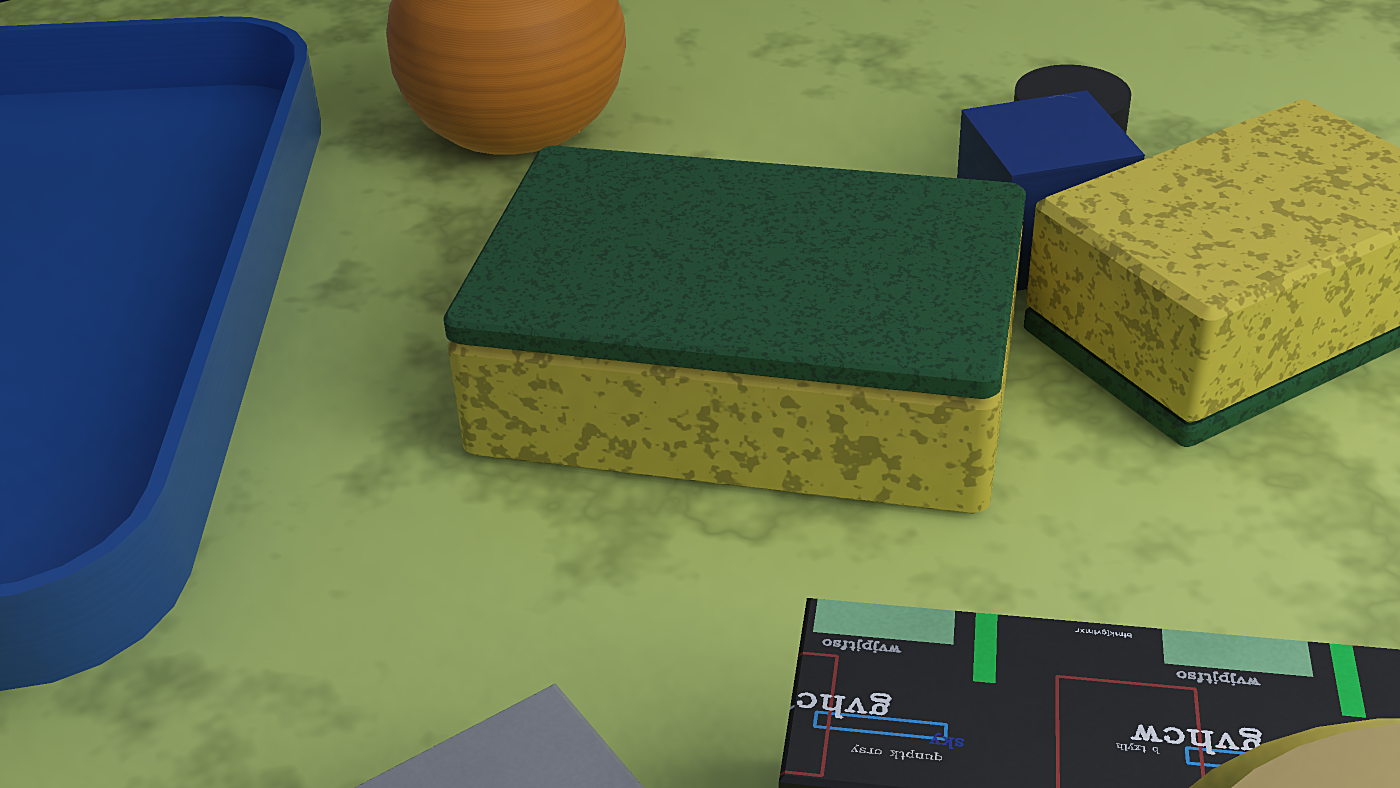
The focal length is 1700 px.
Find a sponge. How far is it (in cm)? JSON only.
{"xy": [1225, 269], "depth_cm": 35.7}
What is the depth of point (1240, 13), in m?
0.53
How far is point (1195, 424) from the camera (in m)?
0.36
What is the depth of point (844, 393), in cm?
33.9
